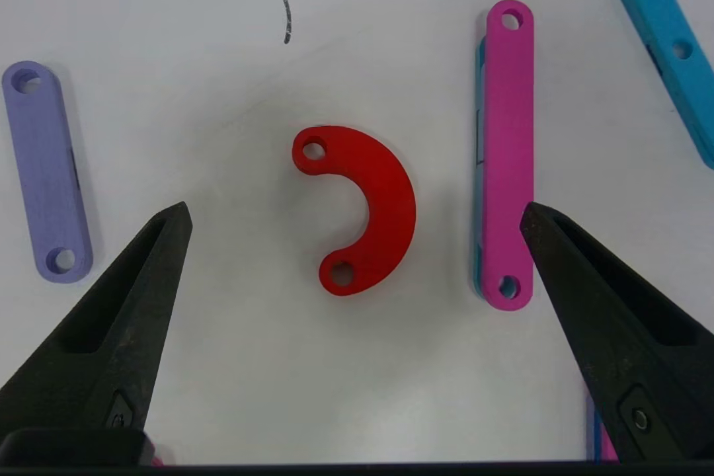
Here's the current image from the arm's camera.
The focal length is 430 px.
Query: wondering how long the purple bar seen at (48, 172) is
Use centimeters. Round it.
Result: 9 centimetres
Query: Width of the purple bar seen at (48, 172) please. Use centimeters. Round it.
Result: 2 centimetres
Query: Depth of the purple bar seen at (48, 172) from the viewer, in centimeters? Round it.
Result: 16 centimetres
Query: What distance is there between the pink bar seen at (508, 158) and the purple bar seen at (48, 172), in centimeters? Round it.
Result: 18 centimetres
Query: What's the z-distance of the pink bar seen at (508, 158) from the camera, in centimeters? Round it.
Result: 18 centimetres
